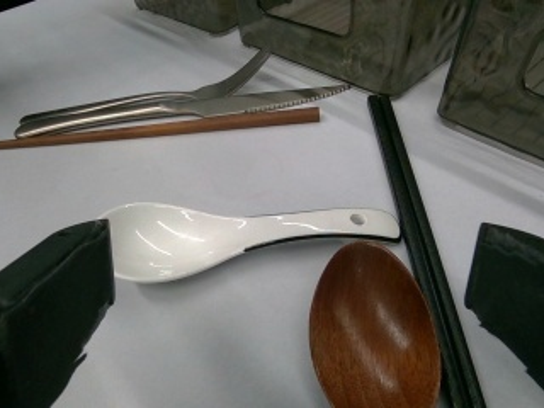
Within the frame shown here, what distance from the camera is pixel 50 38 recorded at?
0.374 m

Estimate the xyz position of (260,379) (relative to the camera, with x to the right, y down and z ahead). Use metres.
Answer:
(-0.004, 0.062, 0.129)

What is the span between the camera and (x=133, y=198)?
19.9cm

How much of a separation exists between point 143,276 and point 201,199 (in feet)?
0.191

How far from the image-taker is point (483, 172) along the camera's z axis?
0.607 feet

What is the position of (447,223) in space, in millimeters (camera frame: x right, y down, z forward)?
(77, 9, 167)

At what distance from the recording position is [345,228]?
15.7 centimetres

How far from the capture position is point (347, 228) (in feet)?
0.515

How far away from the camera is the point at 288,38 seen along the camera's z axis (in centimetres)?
26.3

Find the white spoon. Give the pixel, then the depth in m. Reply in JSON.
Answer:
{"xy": [232, 235], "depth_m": 0.159}

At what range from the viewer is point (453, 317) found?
0.137 meters

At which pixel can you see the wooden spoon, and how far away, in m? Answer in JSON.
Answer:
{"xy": [371, 328], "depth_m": 0.131}

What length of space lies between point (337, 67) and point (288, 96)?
37mm

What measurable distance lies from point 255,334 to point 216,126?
13.6 cm

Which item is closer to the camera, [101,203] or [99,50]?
[101,203]

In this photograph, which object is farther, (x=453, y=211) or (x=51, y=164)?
(x=51, y=164)

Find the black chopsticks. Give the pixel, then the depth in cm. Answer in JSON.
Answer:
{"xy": [420, 238], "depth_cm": 15.9}

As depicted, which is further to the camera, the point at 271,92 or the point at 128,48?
the point at 128,48

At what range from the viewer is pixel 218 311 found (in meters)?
0.149

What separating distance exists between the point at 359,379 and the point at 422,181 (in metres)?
0.104
